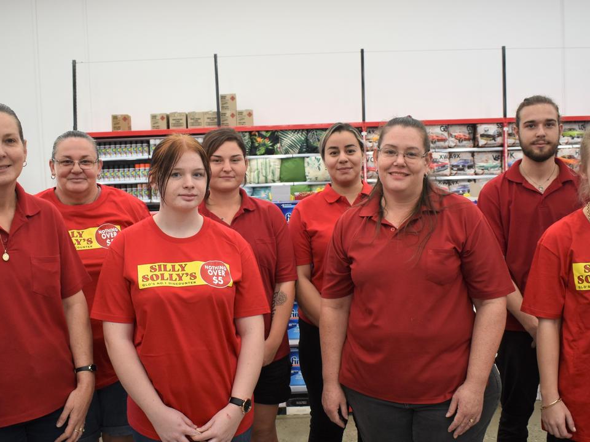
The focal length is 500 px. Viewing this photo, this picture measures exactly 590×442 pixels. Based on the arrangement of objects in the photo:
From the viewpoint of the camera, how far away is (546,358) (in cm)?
173

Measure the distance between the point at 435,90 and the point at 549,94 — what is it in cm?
177

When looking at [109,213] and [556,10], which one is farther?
[556,10]

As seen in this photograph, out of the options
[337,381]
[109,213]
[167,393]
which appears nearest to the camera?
[167,393]

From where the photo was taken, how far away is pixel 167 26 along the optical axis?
7.67 m

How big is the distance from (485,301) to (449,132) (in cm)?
534

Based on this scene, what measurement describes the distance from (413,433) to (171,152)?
118 cm

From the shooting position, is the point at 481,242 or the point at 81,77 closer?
the point at 481,242

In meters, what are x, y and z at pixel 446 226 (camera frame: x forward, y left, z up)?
(1.60, -0.48, -0.02)

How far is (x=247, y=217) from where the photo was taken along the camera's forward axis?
2093 mm

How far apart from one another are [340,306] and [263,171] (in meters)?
4.63

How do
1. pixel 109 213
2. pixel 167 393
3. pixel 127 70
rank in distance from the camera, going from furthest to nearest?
pixel 127 70, pixel 109 213, pixel 167 393

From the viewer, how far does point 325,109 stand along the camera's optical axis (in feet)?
25.3

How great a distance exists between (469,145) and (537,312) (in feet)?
17.1

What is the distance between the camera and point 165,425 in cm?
143

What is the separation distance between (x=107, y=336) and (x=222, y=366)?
1.17 feet

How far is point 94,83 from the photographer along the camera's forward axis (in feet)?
25.2

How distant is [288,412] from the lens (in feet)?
12.1

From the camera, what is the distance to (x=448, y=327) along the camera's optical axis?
1565 millimetres

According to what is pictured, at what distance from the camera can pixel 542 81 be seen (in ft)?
25.4

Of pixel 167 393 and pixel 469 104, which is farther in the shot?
pixel 469 104

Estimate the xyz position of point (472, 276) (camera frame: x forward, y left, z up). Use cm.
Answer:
(160, -57, -18)

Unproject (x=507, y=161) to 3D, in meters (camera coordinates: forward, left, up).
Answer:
(6.59, -2.79, 0.79)
